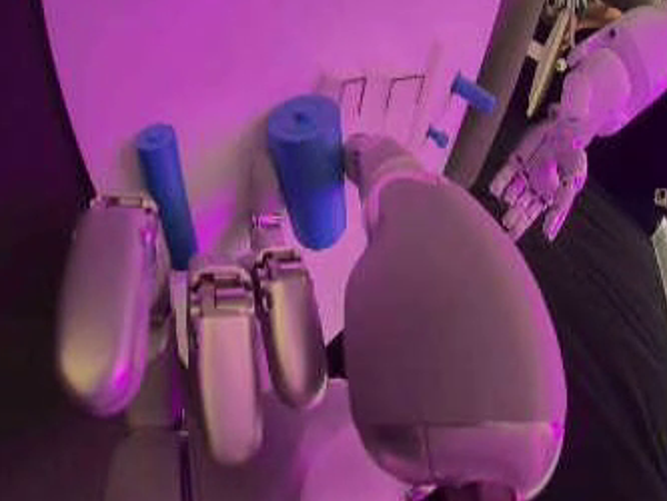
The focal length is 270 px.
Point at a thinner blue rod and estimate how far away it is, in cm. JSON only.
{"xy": [163, 195], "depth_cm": 8.1}
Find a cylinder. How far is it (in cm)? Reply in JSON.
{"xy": [307, 169], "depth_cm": 11.2}
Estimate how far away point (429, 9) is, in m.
0.159
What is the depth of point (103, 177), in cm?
7.4
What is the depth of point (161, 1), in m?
0.063
